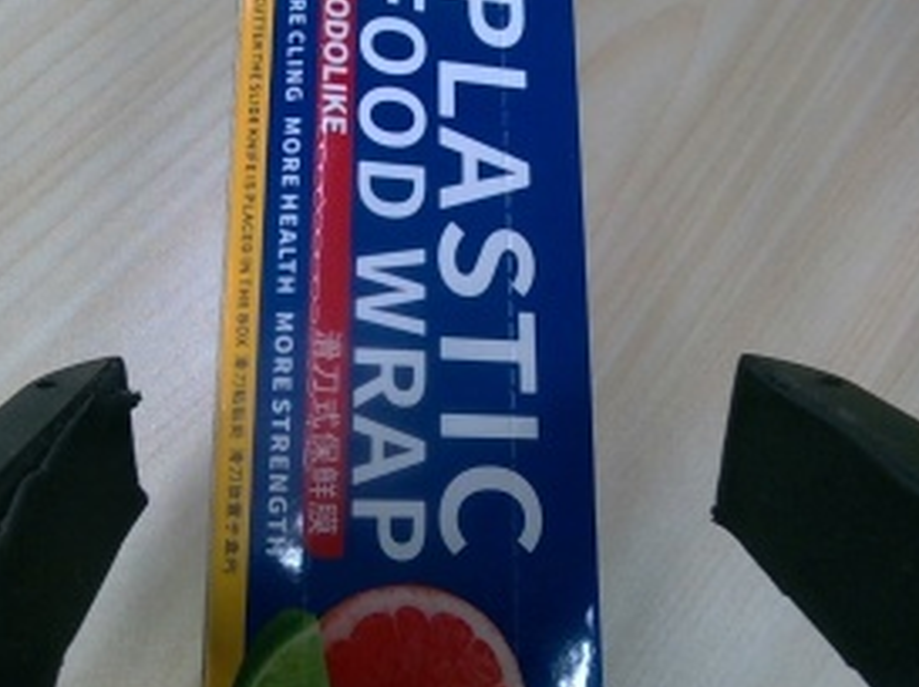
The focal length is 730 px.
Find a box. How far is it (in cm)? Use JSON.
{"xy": [402, 574], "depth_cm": 9.2}
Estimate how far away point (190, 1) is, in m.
0.16
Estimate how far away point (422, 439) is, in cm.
9.6
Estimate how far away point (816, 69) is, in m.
0.18
